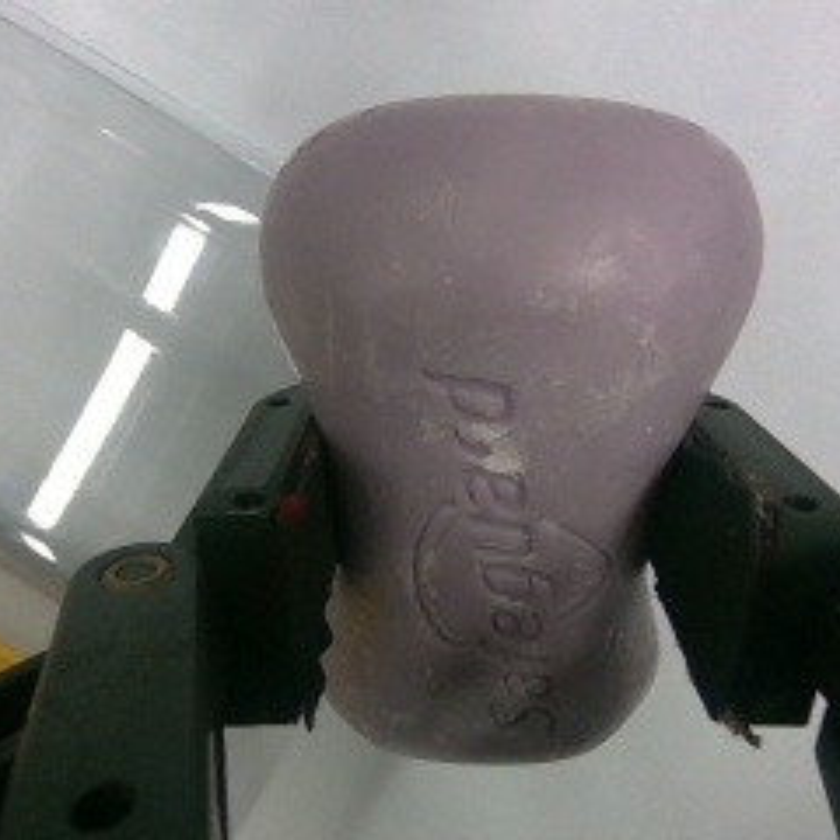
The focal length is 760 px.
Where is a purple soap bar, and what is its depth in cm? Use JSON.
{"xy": [509, 239], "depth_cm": 6.5}
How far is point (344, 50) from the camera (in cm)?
15.0
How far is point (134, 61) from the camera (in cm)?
15.2
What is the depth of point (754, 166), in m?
0.15
